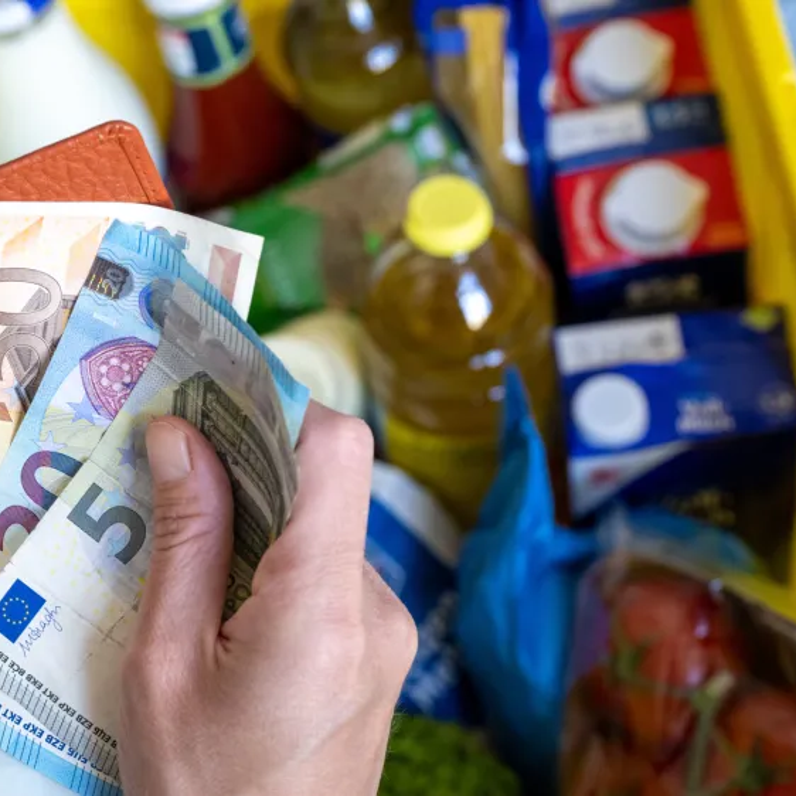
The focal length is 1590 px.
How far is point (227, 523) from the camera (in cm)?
46.9
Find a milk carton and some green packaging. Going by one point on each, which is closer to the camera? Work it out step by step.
Milk carton: pixel (686, 421), depth: about 57.9 cm
Green packaging: pixel (340, 214), depth: about 66.2 cm
Compare the depths: 57.9 < 66.2
Answer: milk carton
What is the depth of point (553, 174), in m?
0.644
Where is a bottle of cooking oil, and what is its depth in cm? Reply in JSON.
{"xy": [456, 339], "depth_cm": 61.1}
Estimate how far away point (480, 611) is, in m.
0.597
